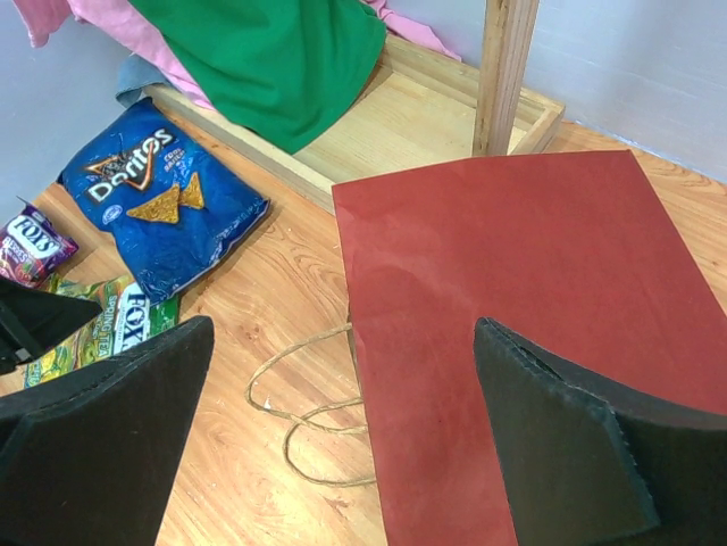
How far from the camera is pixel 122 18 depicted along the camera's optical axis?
0.483 metres

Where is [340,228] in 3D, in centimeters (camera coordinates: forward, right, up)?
(34.9, -1.6, 3.3)

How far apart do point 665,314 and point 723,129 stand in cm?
24.6

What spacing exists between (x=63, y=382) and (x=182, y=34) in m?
0.508

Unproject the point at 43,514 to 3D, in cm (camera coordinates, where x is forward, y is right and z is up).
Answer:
(7.2, -5.2, -4.0)

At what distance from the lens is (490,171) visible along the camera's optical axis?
14.52 inches

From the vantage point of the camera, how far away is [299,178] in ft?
1.668

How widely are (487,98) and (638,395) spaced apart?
1.023 ft

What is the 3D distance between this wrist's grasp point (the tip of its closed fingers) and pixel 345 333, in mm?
324

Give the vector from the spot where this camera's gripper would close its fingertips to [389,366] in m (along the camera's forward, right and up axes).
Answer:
(0.152, 0.026, -0.046)

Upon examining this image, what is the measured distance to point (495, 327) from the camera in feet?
0.432

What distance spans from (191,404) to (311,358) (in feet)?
1.103

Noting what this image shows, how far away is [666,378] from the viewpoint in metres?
0.296

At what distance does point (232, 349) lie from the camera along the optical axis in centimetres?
48.2

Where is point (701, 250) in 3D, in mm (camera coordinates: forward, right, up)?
(445, 347, 19)

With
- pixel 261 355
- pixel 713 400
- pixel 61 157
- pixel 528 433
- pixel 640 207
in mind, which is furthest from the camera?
pixel 61 157

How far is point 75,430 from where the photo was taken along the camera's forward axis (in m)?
0.078

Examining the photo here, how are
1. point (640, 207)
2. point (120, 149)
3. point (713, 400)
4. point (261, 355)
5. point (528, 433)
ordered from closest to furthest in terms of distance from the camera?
point (528, 433)
point (713, 400)
point (640, 207)
point (261, 355)
point (120, 149)

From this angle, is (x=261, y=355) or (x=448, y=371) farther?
(x=261, y=355)

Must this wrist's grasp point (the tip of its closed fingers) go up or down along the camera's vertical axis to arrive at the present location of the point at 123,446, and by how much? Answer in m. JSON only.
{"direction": "down", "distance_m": 0.018}

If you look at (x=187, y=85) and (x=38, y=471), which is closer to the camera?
(x=38, y=471)

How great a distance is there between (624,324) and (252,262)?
1.258 ft

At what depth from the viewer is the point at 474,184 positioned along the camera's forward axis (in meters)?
0.363

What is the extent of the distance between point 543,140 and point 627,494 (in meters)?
0.487

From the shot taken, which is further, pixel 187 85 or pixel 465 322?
pixel 187 85

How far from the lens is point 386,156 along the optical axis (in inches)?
21.74

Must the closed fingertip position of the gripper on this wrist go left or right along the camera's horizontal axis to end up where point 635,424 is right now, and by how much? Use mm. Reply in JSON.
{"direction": "right", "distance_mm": 47}
